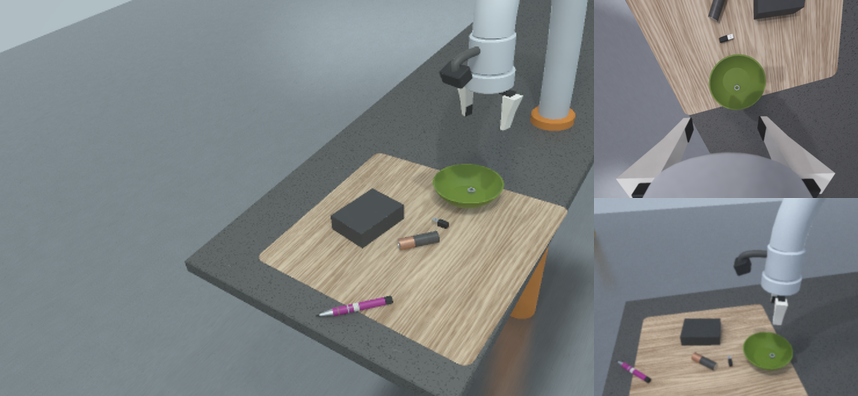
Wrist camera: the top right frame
The camera's distance to the nut near (736, 85) comes out to 265 millimetres.
Pixel (847, 195) sits 453 millimetres from the camera.
The bowl near (740, 75) is at a depth of 263 millimetres.
The z-distance from the camera to the plug near (726, 38) is 225 millimetres.
The range offset of pixel (612, 188) beyond pixel (800, 137) is 1219 millimetres.
Taking depth into account, pixel (617, 192) and pixel (800, 137) are 2580 millimetres apart.
